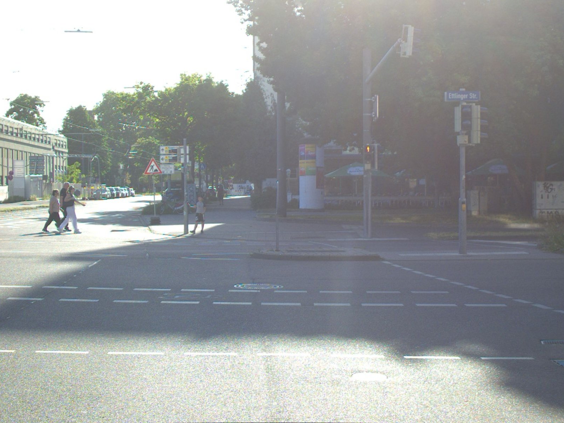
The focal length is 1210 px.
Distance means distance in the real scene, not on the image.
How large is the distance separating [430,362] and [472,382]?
3.88 feet

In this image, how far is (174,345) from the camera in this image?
12114 millimetres

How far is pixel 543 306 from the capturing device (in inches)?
650

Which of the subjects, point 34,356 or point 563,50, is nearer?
point 34,356

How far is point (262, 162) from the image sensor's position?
72.8 metres

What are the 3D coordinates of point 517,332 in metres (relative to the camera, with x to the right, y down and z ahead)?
(2.68, 1.37, 13.78)

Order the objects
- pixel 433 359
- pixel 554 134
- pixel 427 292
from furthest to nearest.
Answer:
pixel 554 134
pixel 427 292
pixel 433 359

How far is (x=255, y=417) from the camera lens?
27.5 feet

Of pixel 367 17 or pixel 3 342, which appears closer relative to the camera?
pixel 3 342

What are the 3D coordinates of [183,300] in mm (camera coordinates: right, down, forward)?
(-1383, 1237, 16910)

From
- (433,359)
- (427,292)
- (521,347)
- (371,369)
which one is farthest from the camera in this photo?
(427,292)

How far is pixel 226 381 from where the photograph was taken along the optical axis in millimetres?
9943

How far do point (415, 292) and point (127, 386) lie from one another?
9.42 metres

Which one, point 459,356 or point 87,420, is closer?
point 87,420

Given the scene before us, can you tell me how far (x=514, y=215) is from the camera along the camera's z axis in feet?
158

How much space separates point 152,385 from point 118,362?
4.45 ft

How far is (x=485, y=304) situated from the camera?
16726 mm

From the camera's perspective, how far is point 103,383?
9.74 meters

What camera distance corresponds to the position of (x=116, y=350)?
38.6 ft

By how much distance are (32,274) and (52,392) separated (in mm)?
11540

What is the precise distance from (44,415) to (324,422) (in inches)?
75.8

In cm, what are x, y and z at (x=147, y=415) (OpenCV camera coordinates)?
(-93, 140, 837)

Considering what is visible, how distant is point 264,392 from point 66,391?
61.2 inches
